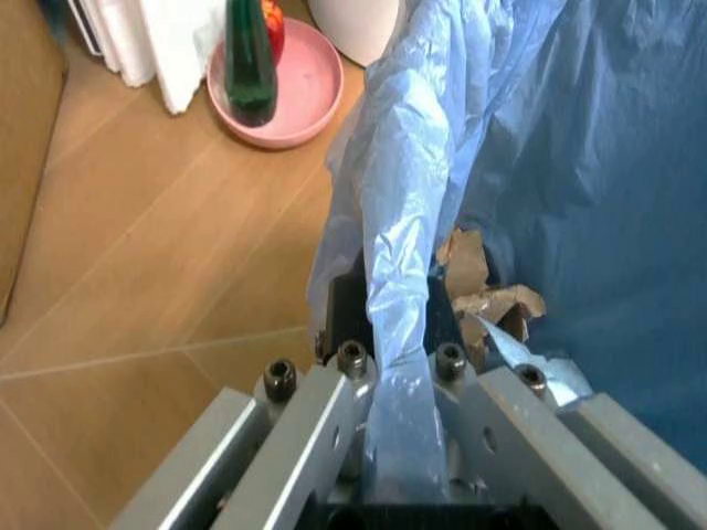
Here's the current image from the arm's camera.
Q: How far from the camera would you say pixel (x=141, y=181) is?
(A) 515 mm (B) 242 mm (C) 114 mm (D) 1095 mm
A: A
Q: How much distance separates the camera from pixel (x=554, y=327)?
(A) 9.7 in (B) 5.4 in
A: A
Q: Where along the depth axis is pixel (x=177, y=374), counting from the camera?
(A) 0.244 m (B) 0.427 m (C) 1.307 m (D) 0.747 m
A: B
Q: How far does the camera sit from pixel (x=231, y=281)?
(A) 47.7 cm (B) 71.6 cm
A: A
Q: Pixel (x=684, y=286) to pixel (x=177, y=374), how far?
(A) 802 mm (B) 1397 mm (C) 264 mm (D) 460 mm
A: D
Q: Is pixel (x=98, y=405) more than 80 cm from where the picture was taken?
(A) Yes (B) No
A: B
